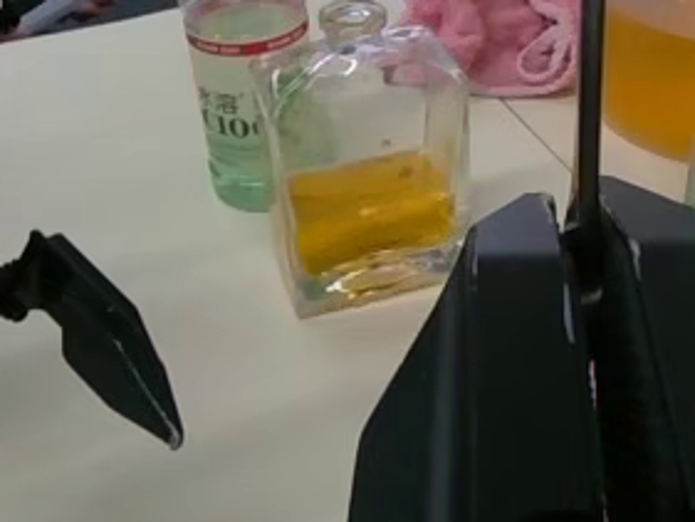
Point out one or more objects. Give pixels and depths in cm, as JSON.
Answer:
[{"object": "square bottle", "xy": [369, 169], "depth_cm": 44.2}]

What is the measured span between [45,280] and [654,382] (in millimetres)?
255

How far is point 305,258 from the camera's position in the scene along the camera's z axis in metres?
0.458

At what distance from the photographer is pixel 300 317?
472mm

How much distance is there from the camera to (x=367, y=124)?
1.417 feet

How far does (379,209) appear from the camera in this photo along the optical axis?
45.3cm

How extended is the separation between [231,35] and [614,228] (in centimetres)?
42.3

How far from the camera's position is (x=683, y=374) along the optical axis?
6.5 cm

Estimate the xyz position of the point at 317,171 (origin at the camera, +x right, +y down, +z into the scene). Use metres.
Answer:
(-0.013, -0.040, 0.438)

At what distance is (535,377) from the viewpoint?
2.60 inches

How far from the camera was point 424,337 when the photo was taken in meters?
0.076

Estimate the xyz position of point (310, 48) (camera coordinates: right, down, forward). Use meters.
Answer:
(-0.017, -0.095, 0.430)

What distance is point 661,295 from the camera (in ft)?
0.233
